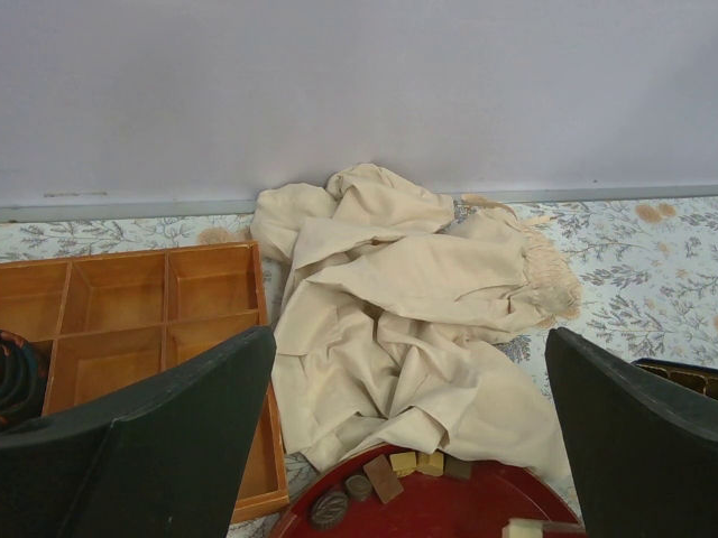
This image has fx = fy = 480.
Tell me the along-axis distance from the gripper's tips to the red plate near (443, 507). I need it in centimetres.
Approx. 3.2 cm.

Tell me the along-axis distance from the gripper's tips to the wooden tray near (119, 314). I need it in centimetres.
Approx. 19.3 cm.

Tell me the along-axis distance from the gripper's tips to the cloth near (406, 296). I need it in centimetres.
Approx. 21.3 cm.

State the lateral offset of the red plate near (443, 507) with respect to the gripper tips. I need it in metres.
My estimate is 0.025 m right.

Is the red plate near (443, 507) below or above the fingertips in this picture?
The red plate near (443, 507) appears below the fingertips in the picture.

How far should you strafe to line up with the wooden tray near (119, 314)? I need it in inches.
Approximately 11.6 in left.

